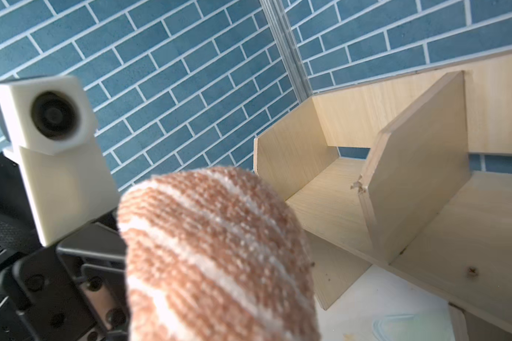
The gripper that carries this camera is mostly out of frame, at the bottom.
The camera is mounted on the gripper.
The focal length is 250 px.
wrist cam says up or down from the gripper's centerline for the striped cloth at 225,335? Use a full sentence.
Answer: To point right at the striped cloth at 225,335, the image-frame shift for the gripper is up.
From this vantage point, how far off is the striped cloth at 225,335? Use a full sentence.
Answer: From the viewpoint of this photo, the striped cloth at 225,335 is 60 millimetres away.
